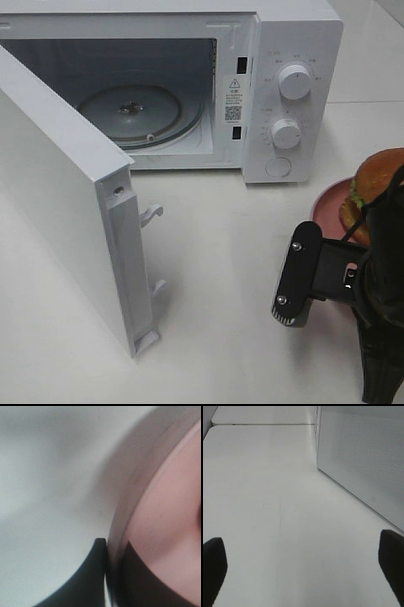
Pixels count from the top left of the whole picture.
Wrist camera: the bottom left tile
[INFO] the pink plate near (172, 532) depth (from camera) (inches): 4.9
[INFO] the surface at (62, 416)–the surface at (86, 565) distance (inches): 3.5
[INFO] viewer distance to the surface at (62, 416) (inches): 5.0
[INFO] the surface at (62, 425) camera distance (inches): 5.0
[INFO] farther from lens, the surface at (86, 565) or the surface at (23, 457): surface at (23, 457)
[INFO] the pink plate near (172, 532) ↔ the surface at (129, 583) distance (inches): 2.4
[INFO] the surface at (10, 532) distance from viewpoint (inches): 5.6
